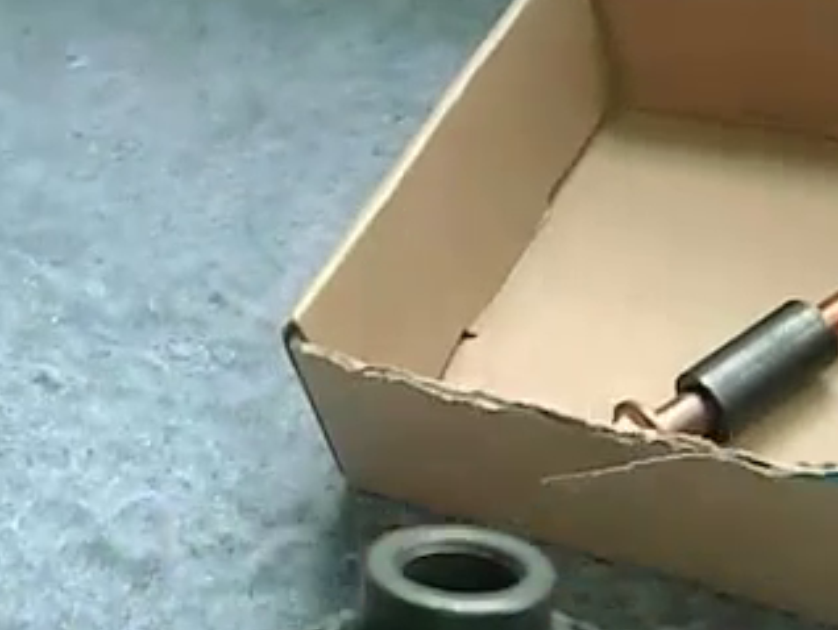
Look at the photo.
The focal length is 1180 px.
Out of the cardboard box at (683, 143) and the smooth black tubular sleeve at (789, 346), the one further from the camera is the cardboard box.
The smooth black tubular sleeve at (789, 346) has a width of 1.7 cm.
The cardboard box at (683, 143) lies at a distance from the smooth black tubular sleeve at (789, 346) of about 9.8 cm.
